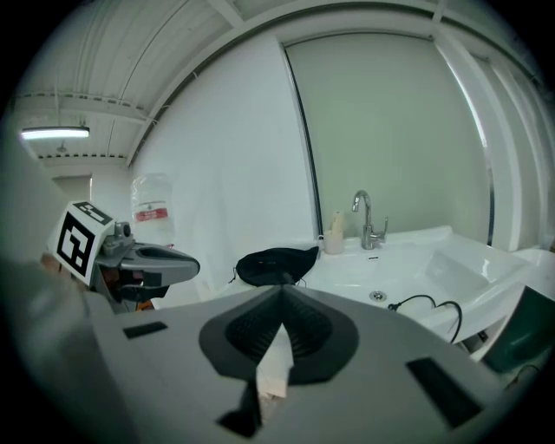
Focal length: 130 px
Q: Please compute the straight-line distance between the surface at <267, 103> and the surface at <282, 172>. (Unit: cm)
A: They're about 47.8 cm apart.
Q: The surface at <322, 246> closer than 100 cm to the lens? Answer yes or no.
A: Yes
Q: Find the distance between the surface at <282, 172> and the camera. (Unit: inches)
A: Somewhere near 26.6 in.
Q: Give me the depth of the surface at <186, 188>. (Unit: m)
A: 1.037 m from the camera.
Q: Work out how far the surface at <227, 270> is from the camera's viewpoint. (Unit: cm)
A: Estimated at 93.0 cm.
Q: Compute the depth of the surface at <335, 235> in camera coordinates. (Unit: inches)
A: Around 20.8 in.
